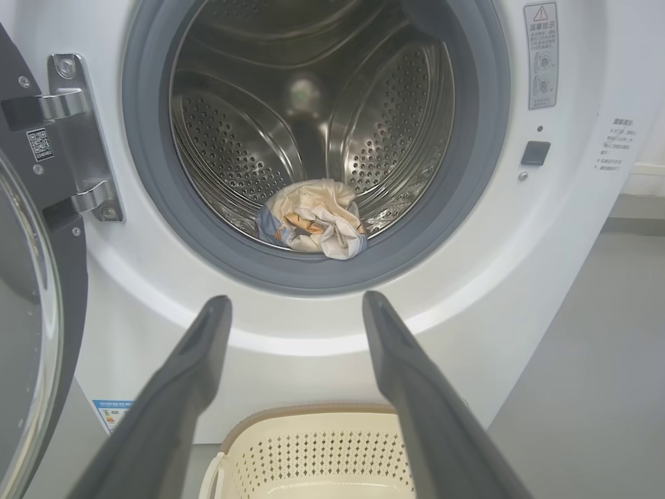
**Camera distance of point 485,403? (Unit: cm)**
Point 485,403 sits about 52 cm away.

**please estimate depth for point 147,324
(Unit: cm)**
Approximately 38 cm.

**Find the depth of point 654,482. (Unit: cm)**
It's roughly 52 cm from the lens.

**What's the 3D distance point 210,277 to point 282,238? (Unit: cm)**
Around 11 cm, point to point.

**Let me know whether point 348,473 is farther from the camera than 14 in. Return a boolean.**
True

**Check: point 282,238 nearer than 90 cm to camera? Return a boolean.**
True

